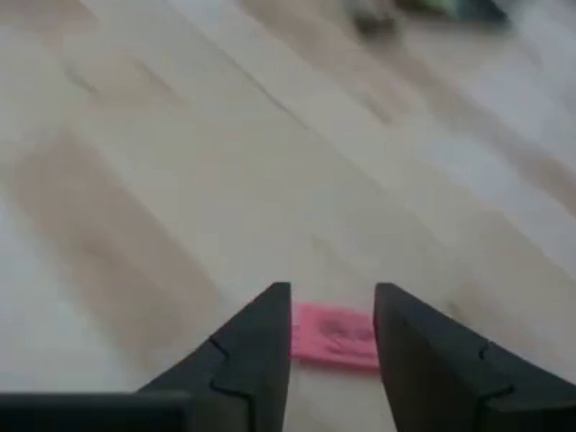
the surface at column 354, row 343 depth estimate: 16 cm
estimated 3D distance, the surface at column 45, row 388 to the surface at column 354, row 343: 9 cm
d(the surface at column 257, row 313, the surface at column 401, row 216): 13 cm
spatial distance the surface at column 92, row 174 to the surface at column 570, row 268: 21 cm
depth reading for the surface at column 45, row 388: 12 cm
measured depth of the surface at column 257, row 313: 9 cm
